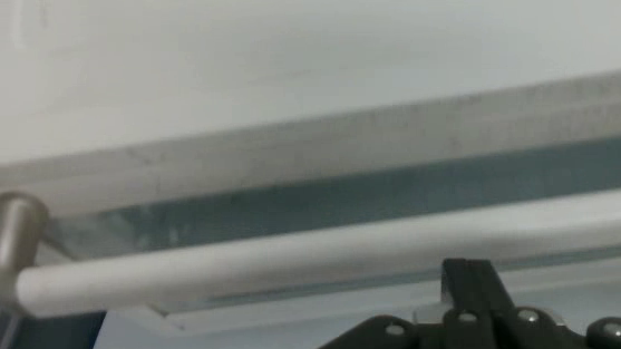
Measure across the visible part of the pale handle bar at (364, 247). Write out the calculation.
Actual size ≈ 2.1 cm
Opposite edges: (361, 225), (368, 277)
Size in the image = √((368 - 361)² + (277 - 225)²) = 52 px
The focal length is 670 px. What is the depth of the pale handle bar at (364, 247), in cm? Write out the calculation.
Depth = focal length · actual size / size in the image = 670 · 2.1 / 52 = 27.1 cm
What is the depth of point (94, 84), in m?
0.281
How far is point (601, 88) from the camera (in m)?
0.257
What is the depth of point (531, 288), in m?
0.477
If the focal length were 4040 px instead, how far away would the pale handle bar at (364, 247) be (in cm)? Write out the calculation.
Depth = focal length · actual size / size in the image = 4040 · 2.1 / 52 = 163.2 cm
